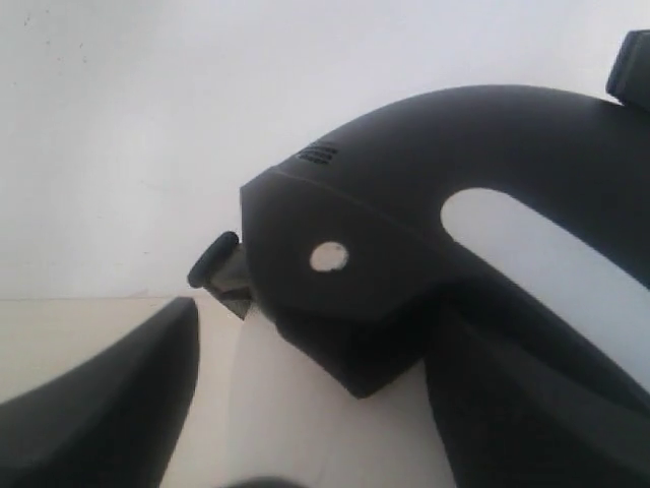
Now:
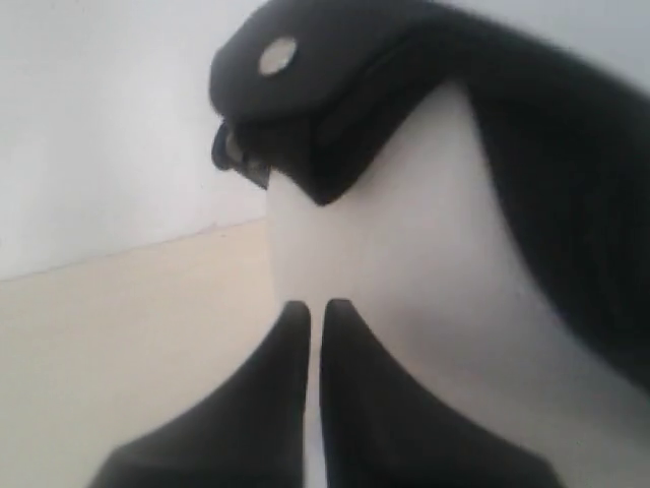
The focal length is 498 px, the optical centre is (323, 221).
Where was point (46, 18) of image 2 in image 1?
[35, 36]
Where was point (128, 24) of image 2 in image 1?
[117, 64]
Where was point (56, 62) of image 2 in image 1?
[30, 79]
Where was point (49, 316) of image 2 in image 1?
out of view
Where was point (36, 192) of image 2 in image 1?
out of view
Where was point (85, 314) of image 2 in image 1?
out of view
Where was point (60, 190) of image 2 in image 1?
out of view
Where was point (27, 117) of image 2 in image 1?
out of view
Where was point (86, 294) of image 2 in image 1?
out of view
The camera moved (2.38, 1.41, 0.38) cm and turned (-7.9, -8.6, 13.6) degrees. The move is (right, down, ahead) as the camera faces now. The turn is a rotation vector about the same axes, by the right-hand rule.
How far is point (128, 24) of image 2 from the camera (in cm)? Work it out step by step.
Match in image 1: (117, 64)
Lens distortion: small
Corrected for the turn = (117, 64) rotated by (7.9, 8.6, -13.6) degrees = (154, 41)
Parallax in x = 154 - 128 = 26 px
Pixels from centre = 154 - 323 = -169 px
Depth = (focal length * move right - pixels from centre * move ahead) / parallax = (498 * 2.38 - (-169) * 0.38) / 26 = (1185.24 - (-64.22)) / 26 = 1249.46 / 26 = 48.1 cm
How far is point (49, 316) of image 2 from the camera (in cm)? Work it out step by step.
Match in image 1: out of view, so can't triangulate
Estimated depth ~ 50.4 cm
